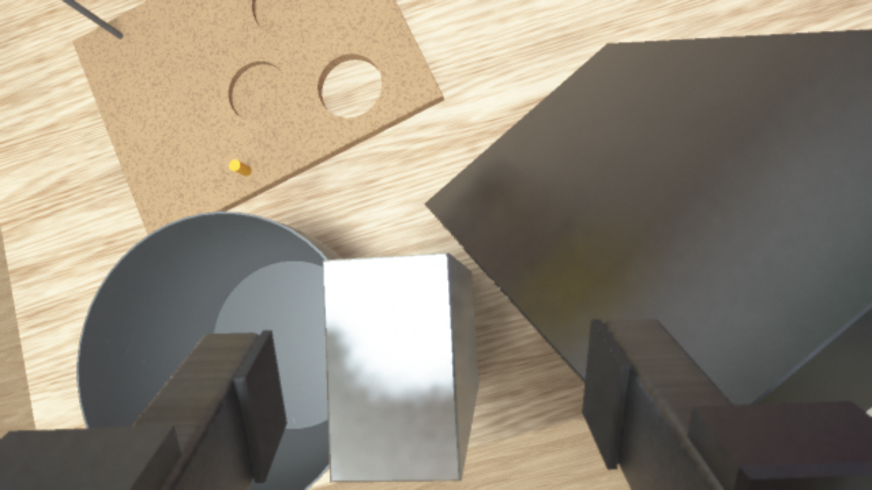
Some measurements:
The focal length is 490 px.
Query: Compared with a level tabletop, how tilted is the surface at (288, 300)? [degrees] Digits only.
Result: 0
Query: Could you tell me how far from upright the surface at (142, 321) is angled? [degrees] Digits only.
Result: 7
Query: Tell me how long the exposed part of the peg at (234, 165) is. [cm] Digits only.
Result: 1.4
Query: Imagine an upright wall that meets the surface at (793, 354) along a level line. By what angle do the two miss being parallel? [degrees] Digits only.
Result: 34
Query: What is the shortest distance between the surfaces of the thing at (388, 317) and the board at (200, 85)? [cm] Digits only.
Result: 8.8
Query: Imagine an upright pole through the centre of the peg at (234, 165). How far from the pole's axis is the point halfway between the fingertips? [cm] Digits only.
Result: 16.8
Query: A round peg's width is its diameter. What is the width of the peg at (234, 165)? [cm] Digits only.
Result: 0.7
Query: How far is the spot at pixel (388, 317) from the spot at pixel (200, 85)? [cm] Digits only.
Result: 25.1
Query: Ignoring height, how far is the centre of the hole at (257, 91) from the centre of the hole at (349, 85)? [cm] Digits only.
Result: 6.0
